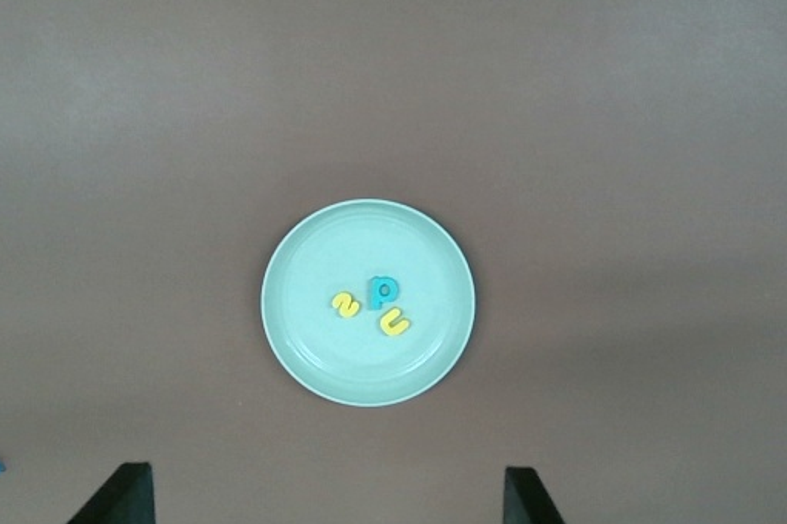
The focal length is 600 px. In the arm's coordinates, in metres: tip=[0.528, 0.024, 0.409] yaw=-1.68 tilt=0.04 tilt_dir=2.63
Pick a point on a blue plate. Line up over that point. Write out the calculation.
Blue plate: at (375, 251)
Where the gripper would land: (364, 260)
Offset right in the picture: about 0.009 m
Offset up in the picture: about 0.008 m
Picture right, in the arm's axes = (cos(yaw), sin(yaw)) = (cos(-1.68), sin(-1.68)) = (-0.109, -0.994)
Picture up, in the arm's axes = (-sin(yaw), cos(yaw)) = (0.994, -0.109)
Move = offset right * picture right + offset up * picture up = 0.009 * (-0.109, -0.994) + 0.008 * (0.994, -0.109) = (0.007, -0.010) m
Goal = tip + move = (0.528, 0.024) + (0.007, -0.010) = (0.535, 0.014) m
Length of the move = sqrt(0.007^2 + (-0.010)^2) = 0.012 m
Lined up before moving (within 0.02 m)? 0.012 < 0.02, so yes
